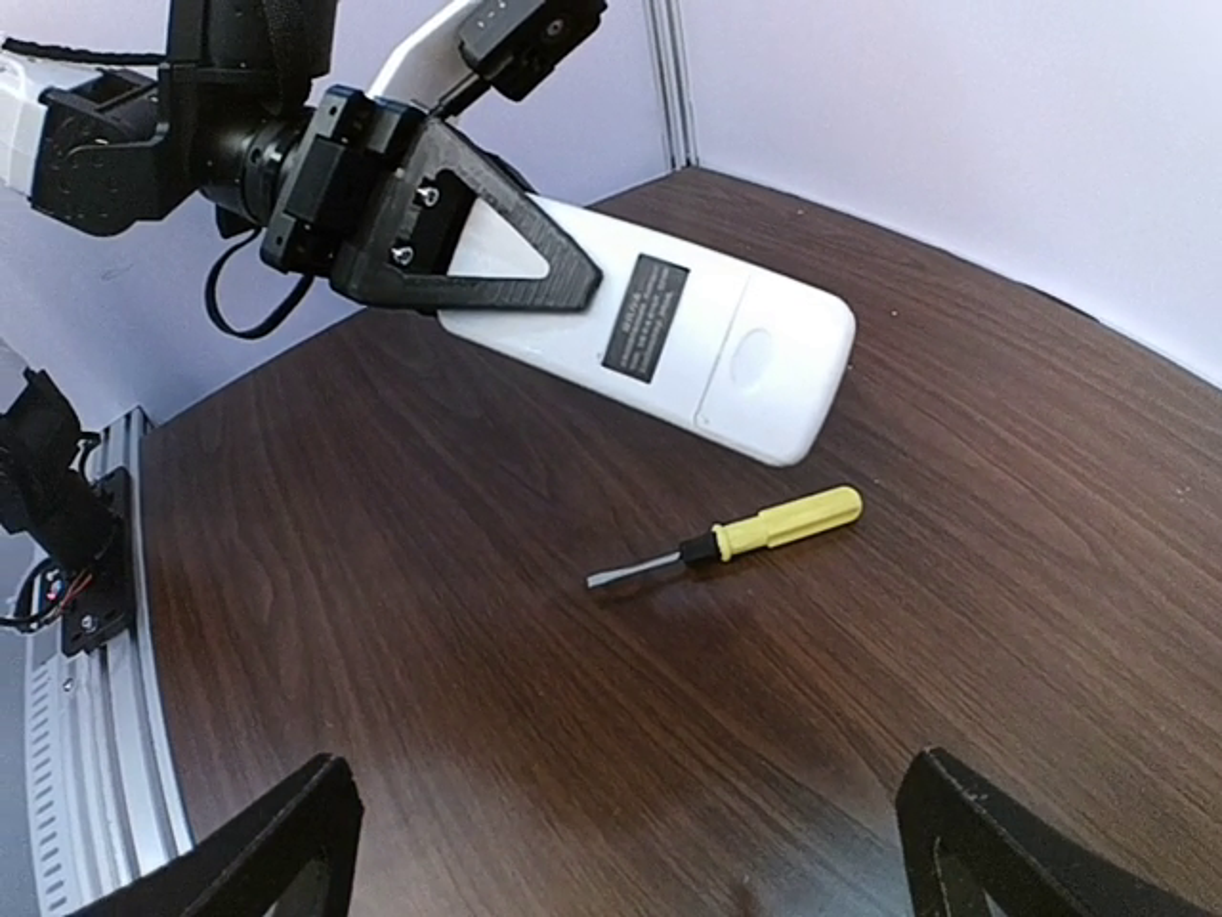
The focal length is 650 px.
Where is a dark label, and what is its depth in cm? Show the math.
Position in the image: (655, 287)
Endpoints: (626, 374), (665, 262)
Apparent size = √((665 - 626)² + (374 - 262)²) = 119 px
Real size ≈ 3.6 cm
Depth = focal length × real size / apparent size = 650 × 3.6 / 119 = 19.7 cm
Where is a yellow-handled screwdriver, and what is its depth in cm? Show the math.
Position in the image: (808, 516)
Endpoints: (588, 585), (860, 501)
Apparent size = √((860 - 588)² + (585 - 501)²) = 285 px
Real size ≈ 14.6 cm
Depth = focal length × real size / apparent size = 650 × 14.6 / 285 = 33.3 cm
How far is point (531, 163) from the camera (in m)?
0.691
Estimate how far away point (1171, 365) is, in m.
0.377
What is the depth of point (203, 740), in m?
0.280
